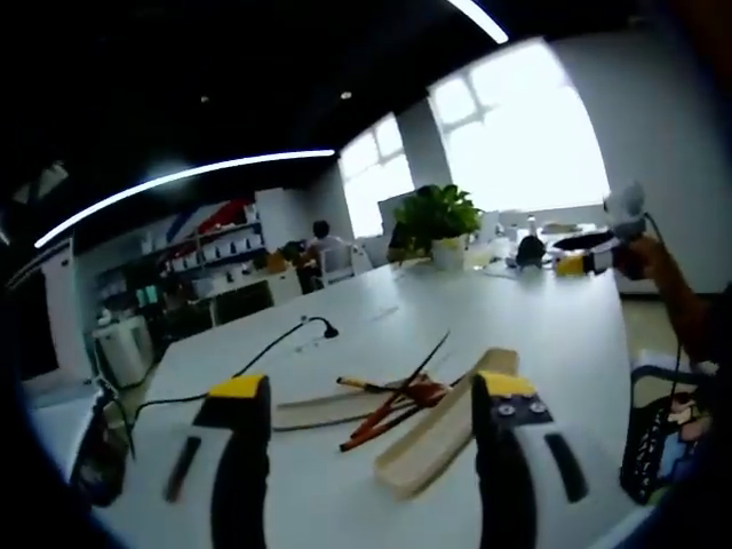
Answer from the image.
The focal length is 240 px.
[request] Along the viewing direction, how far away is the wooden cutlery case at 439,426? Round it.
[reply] 9 inches
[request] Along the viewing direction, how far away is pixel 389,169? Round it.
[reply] 133 inches
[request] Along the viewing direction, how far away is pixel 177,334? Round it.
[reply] 104 inches
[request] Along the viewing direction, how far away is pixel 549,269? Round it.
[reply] 25 inches
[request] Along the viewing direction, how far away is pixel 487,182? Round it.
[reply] 90 inches
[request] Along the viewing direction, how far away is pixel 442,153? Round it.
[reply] 100 inches
